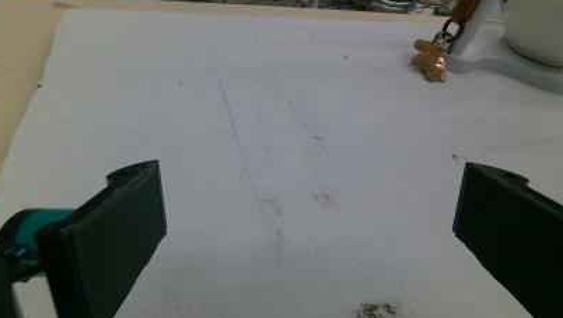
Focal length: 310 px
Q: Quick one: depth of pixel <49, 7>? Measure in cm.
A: From the viewpoint of this photo, pixel <49, 7> is 33.0 centimetres away.
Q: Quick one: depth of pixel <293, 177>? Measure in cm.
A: From the viewpoint of this photo, pixel <293, 177> is 20.3 centimetres away.
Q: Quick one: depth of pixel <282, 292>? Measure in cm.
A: From the viewpoint of this photo, pixel <282, 292> is 15.1 centimetres away.
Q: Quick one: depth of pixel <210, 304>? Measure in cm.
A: From the viewpoint of this photo, pixel <210, 304> is 14.1 centimetres away.
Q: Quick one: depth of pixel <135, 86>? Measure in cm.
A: From the viewpoint of this photo, pixel <135, 86> is 23.6 centimetres away.
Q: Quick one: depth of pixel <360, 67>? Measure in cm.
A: From the viewpoint of this photo, pixel <360, 67> is 32.0 centimetres away.
